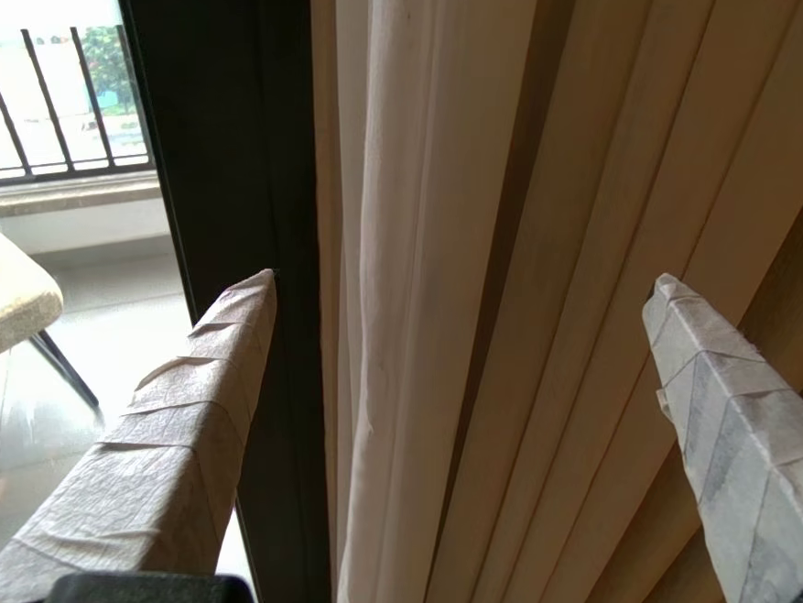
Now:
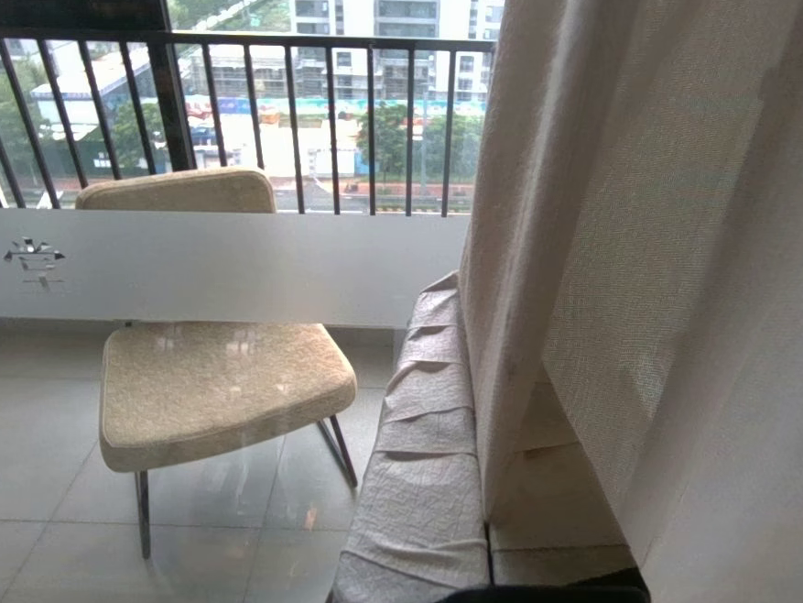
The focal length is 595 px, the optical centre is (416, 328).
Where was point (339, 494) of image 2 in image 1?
[78, 419]
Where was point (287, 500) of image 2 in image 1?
[20, 435]
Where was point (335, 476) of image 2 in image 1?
[72, 398]
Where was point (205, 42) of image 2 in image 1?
out of view
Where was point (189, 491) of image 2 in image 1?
out of view
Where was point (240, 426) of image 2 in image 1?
out of view
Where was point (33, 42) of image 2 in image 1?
out of view
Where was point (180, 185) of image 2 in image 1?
out of view
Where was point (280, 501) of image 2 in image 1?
[10, 441]
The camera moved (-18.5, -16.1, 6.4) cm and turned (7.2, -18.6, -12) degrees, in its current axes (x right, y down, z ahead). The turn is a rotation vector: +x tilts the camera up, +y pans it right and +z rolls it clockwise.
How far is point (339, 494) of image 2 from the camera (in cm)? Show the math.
Same point in image 1: (78, 419)
Lens distortion: small
Corrected for the turn = (78, 419) rotated by (-7.2, 18.6, 12) degrees = (278, 435)
Disparity in x = 278 - 339 = -61 px
Pixels from centre = 278 - 416 = -138 px
Depth = (focal length * move right - pixels from centre * move ahead) / disparity = (595 * (-18.5) - (-138) * 6.4) / (-61) = (-11007.5 - (-883.2)) / (-61) = -10124.3 / (-61) = 166.0 cm
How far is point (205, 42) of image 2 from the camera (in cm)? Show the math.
Same point in image 1: out of view, so can't triangulate
Depth: about 174.9 cm
